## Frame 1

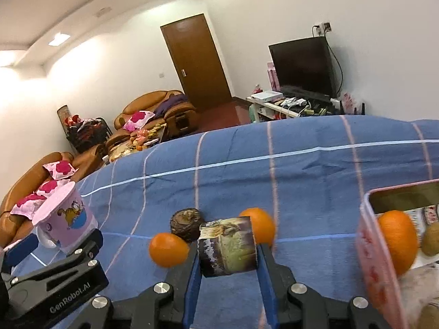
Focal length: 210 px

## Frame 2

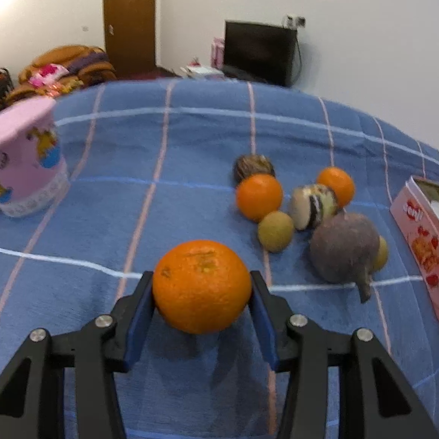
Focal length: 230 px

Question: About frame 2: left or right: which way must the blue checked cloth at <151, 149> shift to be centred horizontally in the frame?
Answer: right

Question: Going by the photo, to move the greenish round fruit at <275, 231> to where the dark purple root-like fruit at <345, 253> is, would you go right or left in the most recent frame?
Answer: right

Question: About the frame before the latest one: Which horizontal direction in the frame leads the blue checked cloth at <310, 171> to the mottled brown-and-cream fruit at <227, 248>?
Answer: left

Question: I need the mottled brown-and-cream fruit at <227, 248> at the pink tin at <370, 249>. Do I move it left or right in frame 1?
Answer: right

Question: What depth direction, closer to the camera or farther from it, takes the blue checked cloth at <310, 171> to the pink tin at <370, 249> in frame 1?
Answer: closer

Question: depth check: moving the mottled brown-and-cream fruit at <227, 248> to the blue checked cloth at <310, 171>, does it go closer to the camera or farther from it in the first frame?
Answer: farther

